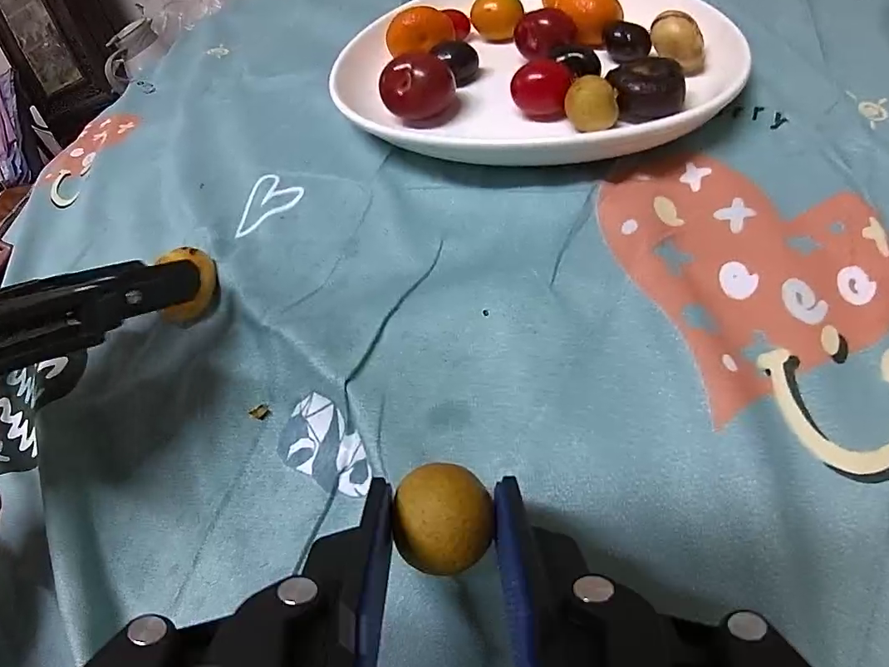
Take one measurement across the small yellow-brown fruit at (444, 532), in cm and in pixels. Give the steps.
Actual size ~ 2.7 cm
Opposite edges: (444, 462), (444, 576)
Size in the image = 576 - 462 = 114 px
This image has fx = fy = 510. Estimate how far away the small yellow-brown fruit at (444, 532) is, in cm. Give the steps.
Distance from the camera = focal length * actual size / size in the image = 510 * 2.7 / 114 = 12.1 cm
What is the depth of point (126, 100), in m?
0.451
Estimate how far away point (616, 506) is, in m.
0.151
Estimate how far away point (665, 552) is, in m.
0.139
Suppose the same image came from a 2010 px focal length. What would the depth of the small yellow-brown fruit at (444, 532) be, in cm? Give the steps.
Distance from the camera = focal length * actual size / size in the image = 2010 * 2.7 / 114 = 47.6 cm
